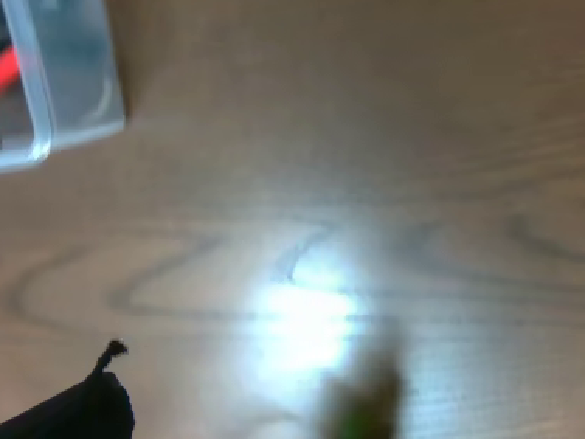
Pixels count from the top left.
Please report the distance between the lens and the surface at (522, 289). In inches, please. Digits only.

13.2

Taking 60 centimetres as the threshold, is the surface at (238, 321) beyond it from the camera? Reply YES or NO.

NO

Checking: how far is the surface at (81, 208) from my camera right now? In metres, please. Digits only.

0.411

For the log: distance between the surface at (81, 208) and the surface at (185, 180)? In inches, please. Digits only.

3.5

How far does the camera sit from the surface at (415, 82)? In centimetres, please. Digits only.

32.2

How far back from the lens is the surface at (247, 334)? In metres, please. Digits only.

0.403

